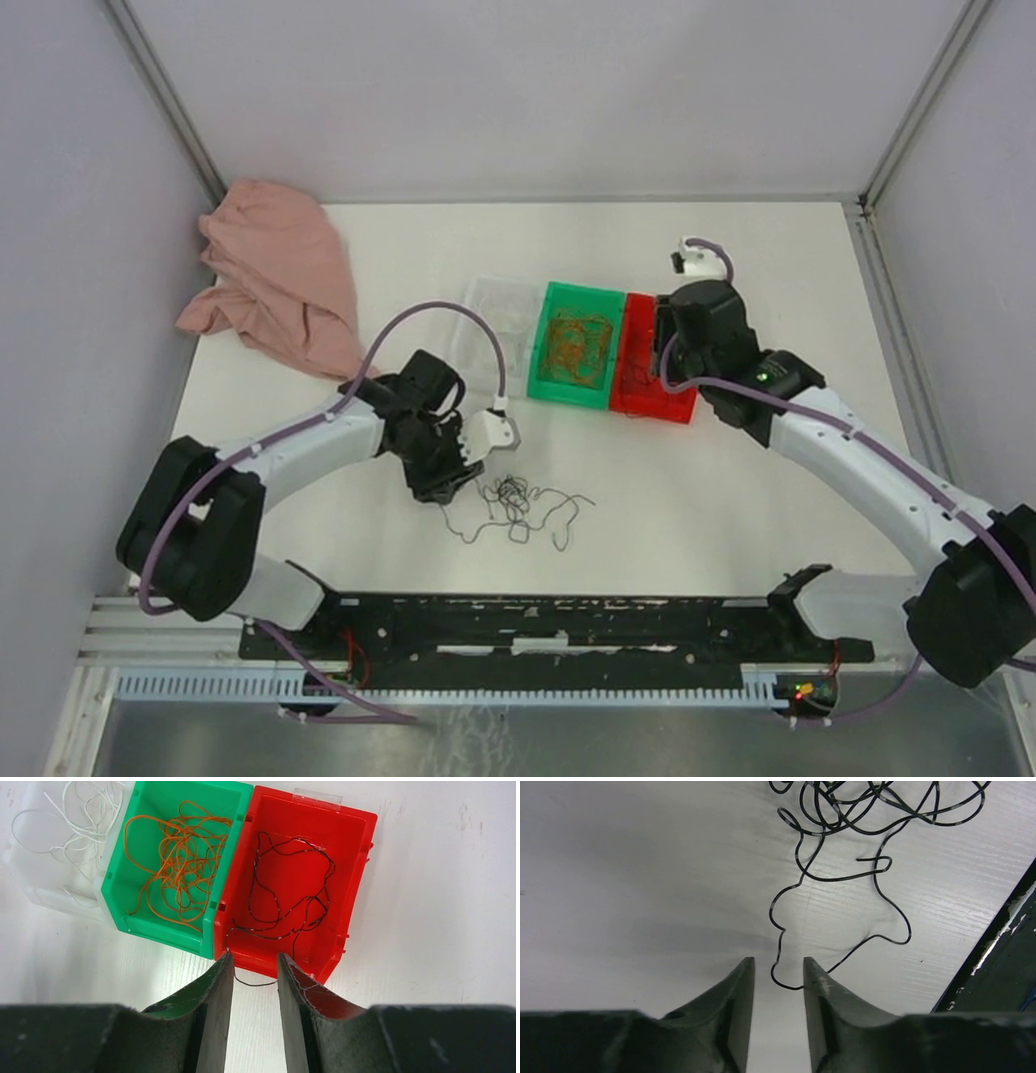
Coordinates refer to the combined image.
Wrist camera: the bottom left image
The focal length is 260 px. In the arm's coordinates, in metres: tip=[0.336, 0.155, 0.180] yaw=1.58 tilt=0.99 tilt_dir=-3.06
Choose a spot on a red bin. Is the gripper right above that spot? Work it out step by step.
Red bin: pixel (358, 872)
Going straight down, the gripper lands at: (268, 956)
Offset right in the image ≈ 0.086 m
Offset up in the image ≈ 0.076 m
Image right, in the arm's axes = (cos(yaw), sin(yaw)) = (cos(1.58), sin(1.58)) = (-0.009, 1.000)
Image up, in the arm's axes = (-sin(yaw), cos(yaw)) = (-1.000, -0.009)
Move = offset right × image right + offset up × image up = 0.086 × (-0.009, 1.000) + 0.076 × (-1.000, -0.009) = (-0.077, 0.085) m
Goal = tip + move = (0.336, 0.155) + (-0.077, 0.085) = (0.259, 0.240) m
Distance to move = √((-0.077)² + 0.085²) = 0.115 m
Lined up (within 0.02 m)? 0.115 ≥ 0.02, so no
